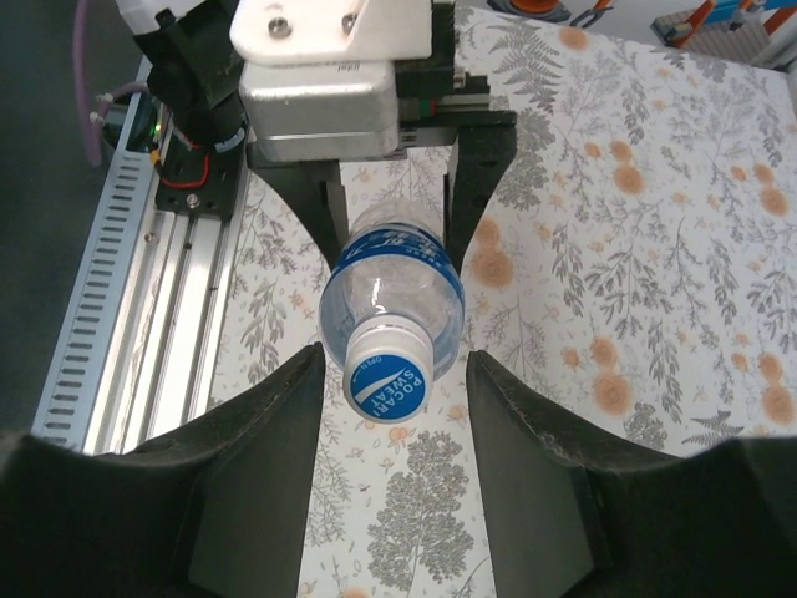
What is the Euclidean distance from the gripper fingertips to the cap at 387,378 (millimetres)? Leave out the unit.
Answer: 12
